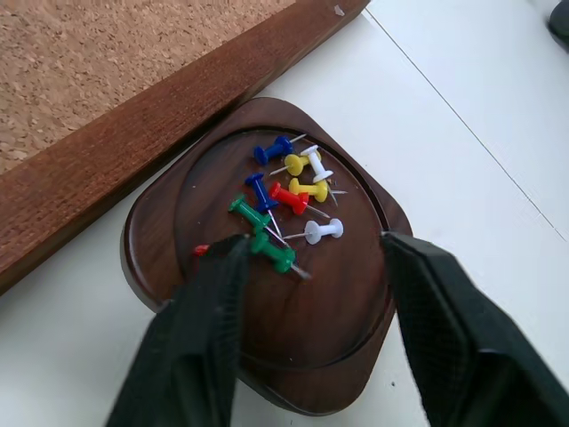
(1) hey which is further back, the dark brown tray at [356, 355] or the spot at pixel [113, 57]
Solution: the dark brown tray at [356, 355]
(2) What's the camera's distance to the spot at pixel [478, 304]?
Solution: 6 centimetres
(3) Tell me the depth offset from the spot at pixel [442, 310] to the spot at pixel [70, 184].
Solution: 3 centimetres
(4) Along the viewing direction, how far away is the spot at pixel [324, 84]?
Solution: 20 centimetres
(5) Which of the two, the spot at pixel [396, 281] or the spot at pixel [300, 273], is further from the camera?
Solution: the spot at pixel [300, 273]
